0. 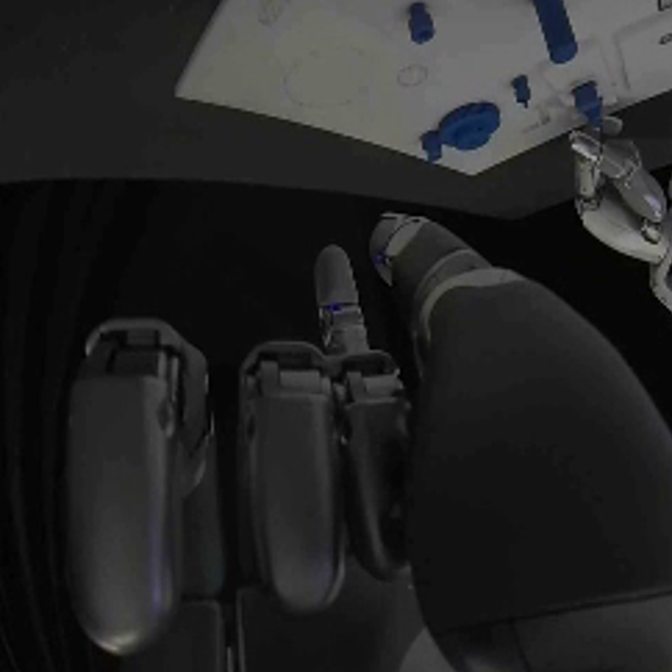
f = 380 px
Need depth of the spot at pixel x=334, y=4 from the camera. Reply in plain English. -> The spot at pixel x=334, y=4 appears at a camera distance of 15.5 cm.
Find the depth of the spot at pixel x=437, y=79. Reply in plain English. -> The distance from the camera to the spot at pixel x=437, y=79 comes out to 25.0 cm.
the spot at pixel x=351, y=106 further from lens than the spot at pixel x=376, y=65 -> Yes
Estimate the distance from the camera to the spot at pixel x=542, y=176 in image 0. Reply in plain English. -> The z-distance from the camera to the spot at pixel x=542, y=176 in image 0 is 53.7 cm.
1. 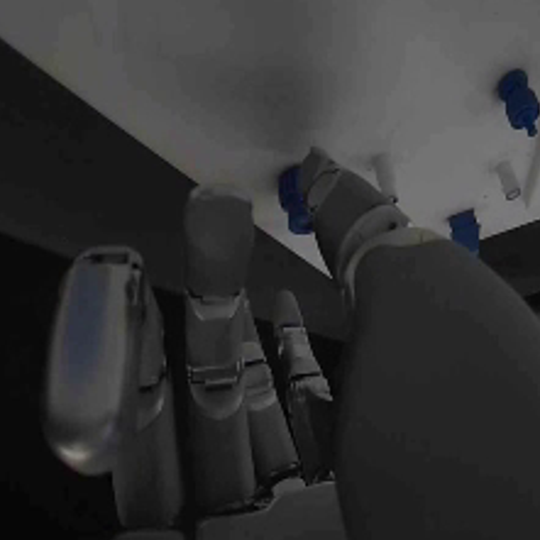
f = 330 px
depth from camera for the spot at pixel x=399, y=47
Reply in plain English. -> The distance from the camera to the spot at pixel x=399, y=47 comes out to 9.3 cm.
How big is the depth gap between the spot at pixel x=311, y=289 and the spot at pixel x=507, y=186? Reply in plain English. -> The depth gap between the spot at pixel x=507, y=186 and the farther spot at pixel x=311, y=289 is 16.9 cm.
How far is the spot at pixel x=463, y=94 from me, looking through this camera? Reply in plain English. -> The depth of the spot at pixel x=463, y=94 is 10.9 cm.
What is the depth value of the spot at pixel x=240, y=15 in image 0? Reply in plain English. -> The distance from the camera to the spot at pixel x=240, y=15 in image 0 is 16.8 cm.
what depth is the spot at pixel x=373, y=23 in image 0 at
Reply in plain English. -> The spot at pixel x=373, y=23 in image 0 has a depth from the camera of 17.1 cm.
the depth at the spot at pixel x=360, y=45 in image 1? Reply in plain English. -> Seen from the camera, the spot at pixel x=360, y=45 in image 1 lies at a depth of 9.3 cm.
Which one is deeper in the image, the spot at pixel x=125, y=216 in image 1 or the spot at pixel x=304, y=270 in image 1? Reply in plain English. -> Measured from the camera, the farther of the spot at pixel x=304, y=270 in image 1 and the spot at pixel x=125, y=216 in image 1 is the spot at pixel x=304, y=270 in image 1.
